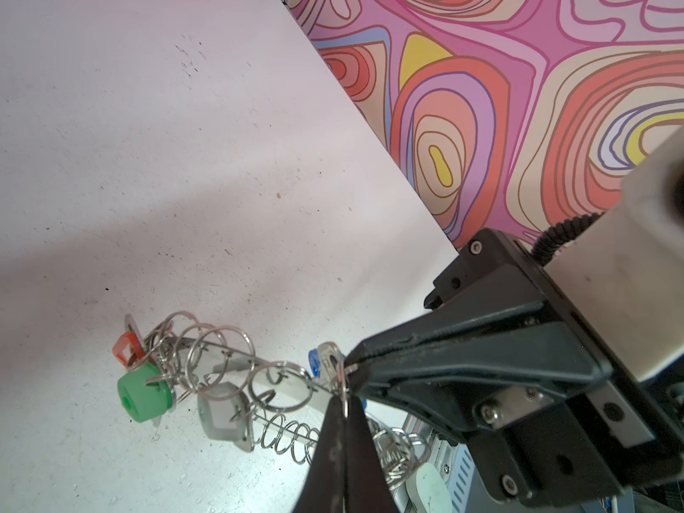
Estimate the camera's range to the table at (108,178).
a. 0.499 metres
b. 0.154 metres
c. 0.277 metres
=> c
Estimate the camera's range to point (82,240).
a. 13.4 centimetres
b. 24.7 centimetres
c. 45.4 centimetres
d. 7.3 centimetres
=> b
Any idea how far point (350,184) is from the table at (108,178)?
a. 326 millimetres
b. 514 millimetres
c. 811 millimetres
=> a
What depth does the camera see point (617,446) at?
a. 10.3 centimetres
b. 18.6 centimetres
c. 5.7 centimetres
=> a
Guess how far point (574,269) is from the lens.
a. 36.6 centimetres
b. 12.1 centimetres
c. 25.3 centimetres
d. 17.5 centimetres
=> b
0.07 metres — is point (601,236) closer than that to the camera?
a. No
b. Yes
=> a
